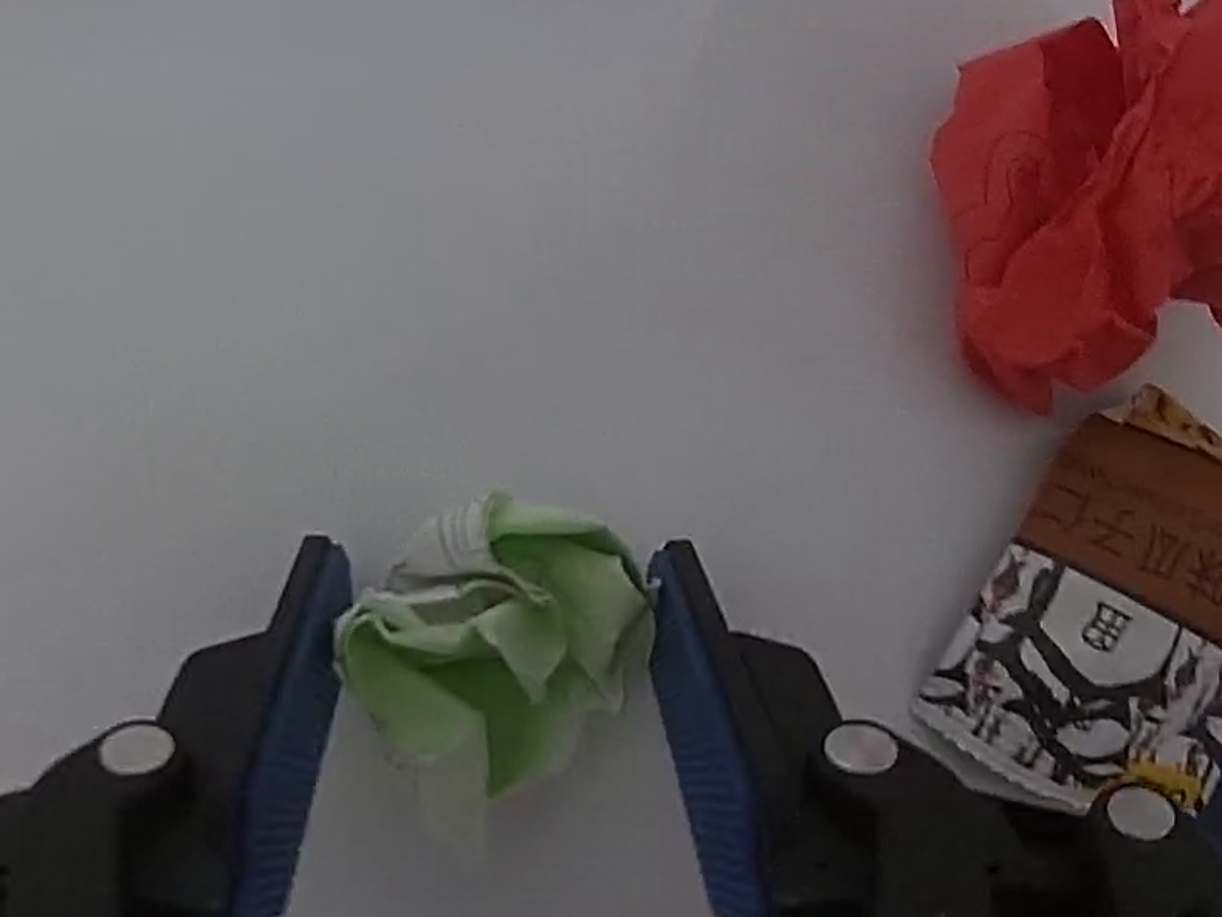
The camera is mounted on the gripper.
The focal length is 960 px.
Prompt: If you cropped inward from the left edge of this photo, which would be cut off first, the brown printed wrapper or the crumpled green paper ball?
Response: The crumpled green paper ball

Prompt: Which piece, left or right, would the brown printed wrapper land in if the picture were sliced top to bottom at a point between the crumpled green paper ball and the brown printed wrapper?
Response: Right

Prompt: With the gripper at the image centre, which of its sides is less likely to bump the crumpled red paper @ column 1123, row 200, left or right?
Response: Left

